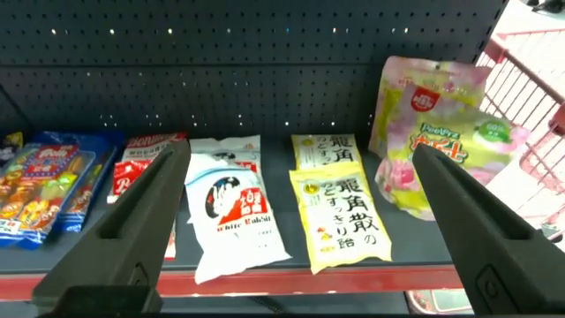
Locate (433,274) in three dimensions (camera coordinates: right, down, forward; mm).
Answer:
(199, 142, 370)

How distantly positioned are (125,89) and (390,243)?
440 mm

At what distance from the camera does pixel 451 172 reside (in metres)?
0.107

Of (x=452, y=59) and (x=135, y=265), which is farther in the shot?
(x=452, y=59)

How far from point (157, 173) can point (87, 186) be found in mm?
395

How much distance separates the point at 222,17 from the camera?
375 mm

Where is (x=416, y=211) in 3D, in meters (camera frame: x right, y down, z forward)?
(0.192, 0.068, 0.403)

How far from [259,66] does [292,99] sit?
2.89 inches

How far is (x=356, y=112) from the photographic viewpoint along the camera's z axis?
480mm

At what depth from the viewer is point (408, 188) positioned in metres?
0.392

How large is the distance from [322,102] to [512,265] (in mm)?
411

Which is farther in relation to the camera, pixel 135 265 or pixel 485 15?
pixel 485 15

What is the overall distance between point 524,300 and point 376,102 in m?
0.431

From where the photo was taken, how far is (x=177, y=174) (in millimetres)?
113

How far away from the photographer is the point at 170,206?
0.344 ft

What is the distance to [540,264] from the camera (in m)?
0.071

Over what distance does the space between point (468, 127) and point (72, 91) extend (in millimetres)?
549

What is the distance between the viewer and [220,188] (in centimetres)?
37.1

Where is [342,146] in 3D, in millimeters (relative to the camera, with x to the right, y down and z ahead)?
(104, -27, 471)

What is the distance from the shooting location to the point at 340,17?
14.80 inches

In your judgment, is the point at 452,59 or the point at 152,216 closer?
the point at 152,216
